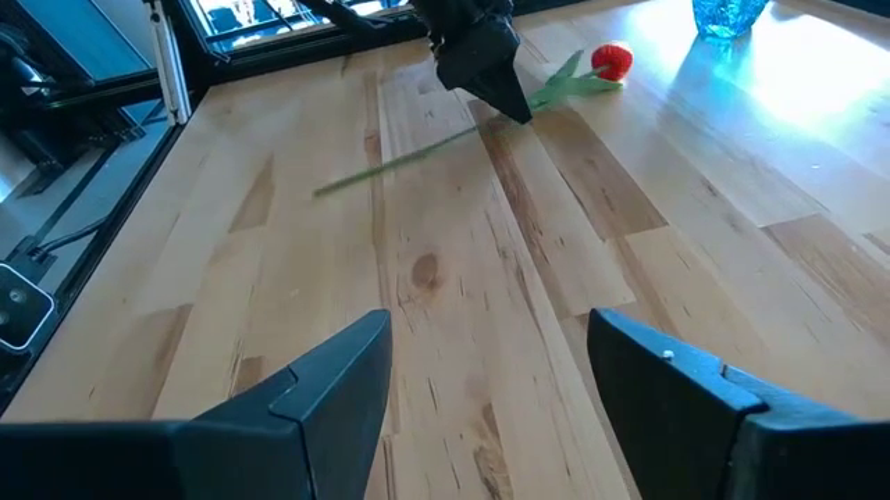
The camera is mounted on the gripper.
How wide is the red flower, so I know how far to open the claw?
0.036 metres.
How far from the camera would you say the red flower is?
0.414 metres.
